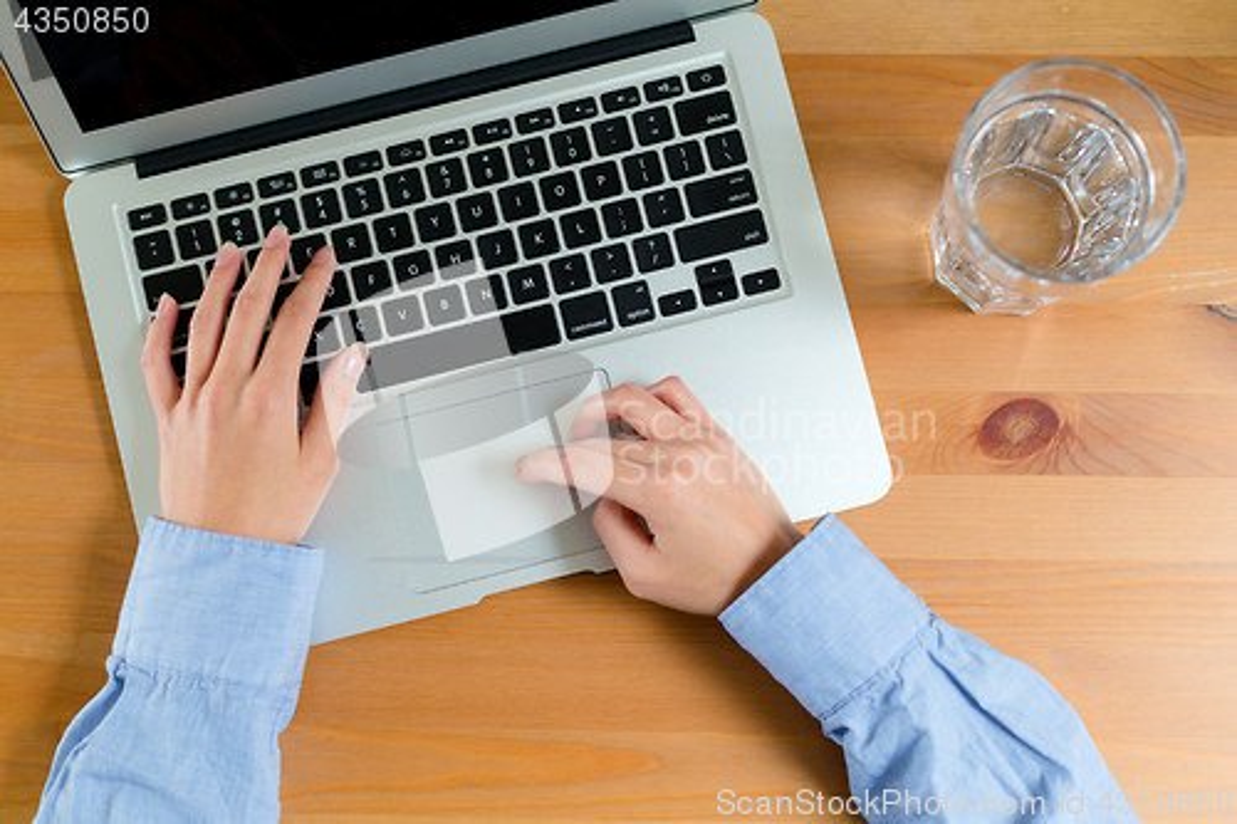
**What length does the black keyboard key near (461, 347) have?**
8.4 centimeters.

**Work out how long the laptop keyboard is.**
26.7 centimeters.

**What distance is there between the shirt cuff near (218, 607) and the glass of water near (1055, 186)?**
40.3 centimeters.

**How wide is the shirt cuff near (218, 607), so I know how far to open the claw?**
7.9 centimeters.

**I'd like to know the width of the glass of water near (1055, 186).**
9.6 centimeters.

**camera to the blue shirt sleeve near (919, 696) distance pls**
43.5 centimeters.

